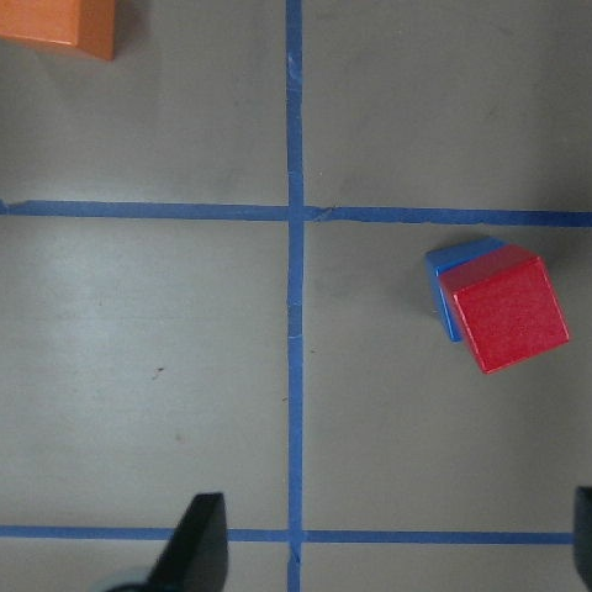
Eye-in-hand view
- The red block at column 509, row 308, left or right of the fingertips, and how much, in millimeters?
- 68 mm right, more or less.
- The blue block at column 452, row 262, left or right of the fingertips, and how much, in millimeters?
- 45 mm right, more or less.
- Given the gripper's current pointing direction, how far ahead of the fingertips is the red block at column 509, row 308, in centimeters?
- 13.9 cm in the pointing direction.
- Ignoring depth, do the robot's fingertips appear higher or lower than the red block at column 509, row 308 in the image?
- In the image, the robot's fingertips appear lower than the red block at column 509, row 308.
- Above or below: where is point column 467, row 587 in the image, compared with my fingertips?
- Point column 467, row 587 appears below the fingertips in the image.
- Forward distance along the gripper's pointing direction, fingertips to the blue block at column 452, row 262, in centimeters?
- 18.6 cm in the pointing direction.
